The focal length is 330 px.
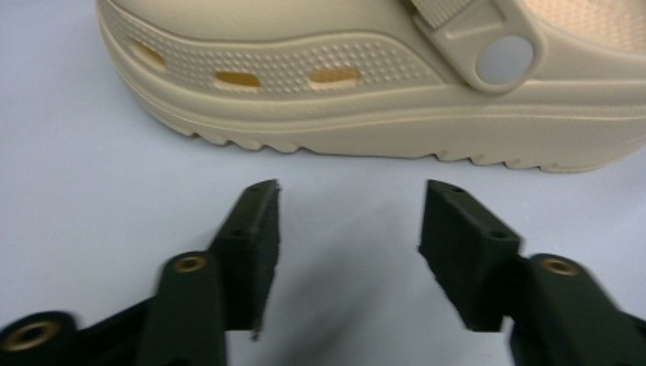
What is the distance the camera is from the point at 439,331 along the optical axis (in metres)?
0.122

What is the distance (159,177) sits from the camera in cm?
14.9

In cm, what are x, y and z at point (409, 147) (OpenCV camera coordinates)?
(3.6, -1.5, 14.1)

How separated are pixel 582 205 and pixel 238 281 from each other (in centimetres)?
15.6

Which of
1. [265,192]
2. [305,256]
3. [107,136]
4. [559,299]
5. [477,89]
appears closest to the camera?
[559,299]

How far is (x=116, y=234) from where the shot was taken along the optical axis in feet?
0.447

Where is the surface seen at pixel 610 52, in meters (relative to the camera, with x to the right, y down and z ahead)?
(0.093, -0.042, 0.106)

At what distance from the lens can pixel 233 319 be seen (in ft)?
0.242

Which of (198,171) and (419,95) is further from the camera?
(198,171)

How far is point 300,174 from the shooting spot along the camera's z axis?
0.152 meters

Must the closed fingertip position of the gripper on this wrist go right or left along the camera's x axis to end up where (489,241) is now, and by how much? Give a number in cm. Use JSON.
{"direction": "right", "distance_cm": 2.6}

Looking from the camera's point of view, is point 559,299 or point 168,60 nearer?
point 559,299

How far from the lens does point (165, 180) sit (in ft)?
0.488

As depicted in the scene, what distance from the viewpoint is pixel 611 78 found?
112mm

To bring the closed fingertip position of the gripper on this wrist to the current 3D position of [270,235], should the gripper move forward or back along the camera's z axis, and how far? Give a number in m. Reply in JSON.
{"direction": "back", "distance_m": 0.025}

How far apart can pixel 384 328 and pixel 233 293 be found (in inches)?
2.83

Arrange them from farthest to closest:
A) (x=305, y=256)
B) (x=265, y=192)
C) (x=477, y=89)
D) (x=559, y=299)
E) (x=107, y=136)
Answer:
1. (x=107, y=136)
2. (x=305, y=256)
3. (x=477, y=89)
4. (x=265, y=192)
5. (x=559, y=299)

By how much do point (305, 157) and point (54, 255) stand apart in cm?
11.1

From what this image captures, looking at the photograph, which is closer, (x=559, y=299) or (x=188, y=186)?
(x=559, y=299)

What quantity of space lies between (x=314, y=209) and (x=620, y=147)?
131 mm

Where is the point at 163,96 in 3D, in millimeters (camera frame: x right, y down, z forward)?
(-66, -36, 136)

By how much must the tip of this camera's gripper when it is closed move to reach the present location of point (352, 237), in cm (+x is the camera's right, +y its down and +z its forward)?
(0.3, 1.5, 2.6)

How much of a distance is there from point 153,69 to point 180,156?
1.60 inches

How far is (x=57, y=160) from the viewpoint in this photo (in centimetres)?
15.2

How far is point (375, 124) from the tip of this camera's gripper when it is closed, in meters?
0.037

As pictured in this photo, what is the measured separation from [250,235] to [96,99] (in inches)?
5.88

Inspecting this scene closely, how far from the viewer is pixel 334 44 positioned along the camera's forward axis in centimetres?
11.0
